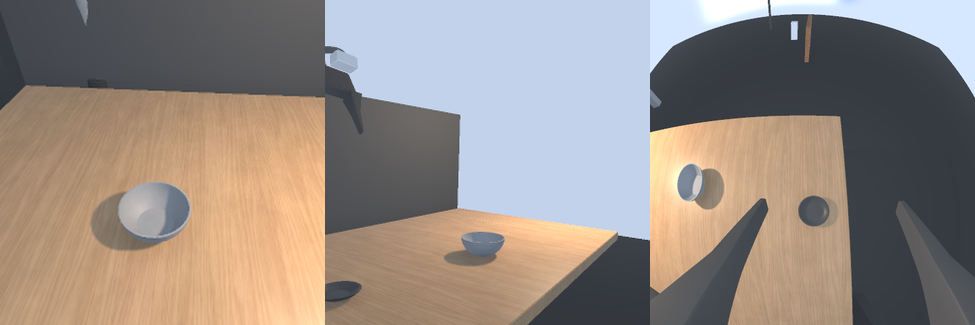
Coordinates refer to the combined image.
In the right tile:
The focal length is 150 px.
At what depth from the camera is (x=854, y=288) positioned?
1020 mm

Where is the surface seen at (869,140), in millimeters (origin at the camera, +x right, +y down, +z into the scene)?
(576, -227, 1497)

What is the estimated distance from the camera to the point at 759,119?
0.489m

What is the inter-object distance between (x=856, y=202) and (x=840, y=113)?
935 mm

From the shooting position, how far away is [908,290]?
0.965 m

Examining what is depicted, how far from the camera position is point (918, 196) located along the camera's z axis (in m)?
1.304

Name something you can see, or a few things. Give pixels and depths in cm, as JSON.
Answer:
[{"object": "bowl", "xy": [813, 211], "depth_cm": 39.5}]

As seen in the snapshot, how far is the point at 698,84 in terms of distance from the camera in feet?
5.867

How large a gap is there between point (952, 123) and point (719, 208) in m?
2.906

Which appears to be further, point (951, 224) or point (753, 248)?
point (951, 224)

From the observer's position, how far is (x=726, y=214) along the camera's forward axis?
0.387 m

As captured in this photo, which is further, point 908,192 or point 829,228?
point 908,192

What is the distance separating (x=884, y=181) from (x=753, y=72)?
2.141m

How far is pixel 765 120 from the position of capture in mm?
487

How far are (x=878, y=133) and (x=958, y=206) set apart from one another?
4.678ft

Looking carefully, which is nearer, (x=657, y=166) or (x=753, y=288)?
(x=753, y=288)

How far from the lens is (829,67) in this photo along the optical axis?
187.1 cm

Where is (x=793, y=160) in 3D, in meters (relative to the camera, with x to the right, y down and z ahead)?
(-0.054, -0.005, 0.444)
